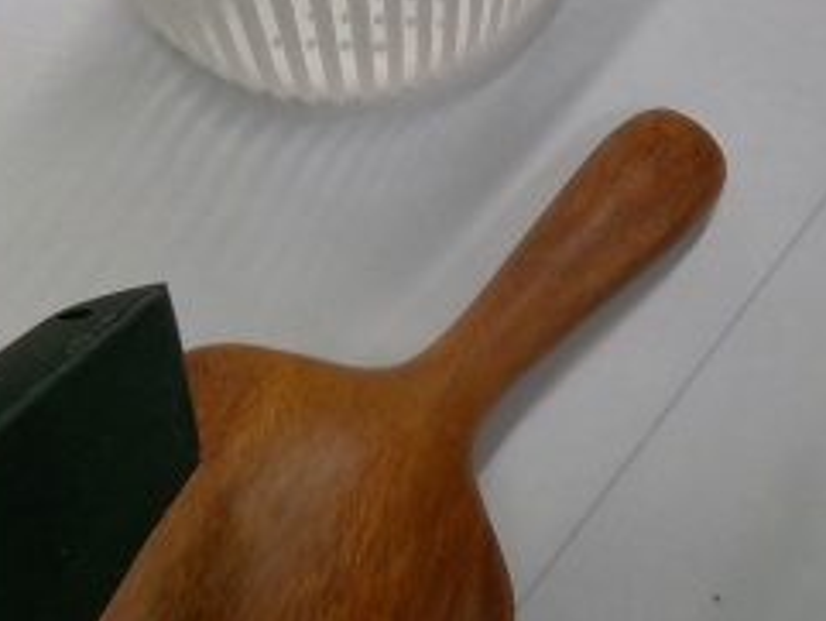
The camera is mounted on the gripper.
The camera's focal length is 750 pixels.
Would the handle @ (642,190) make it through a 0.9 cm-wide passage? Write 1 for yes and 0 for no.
0
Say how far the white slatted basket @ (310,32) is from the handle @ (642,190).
About 8.0 cm, straight-line.
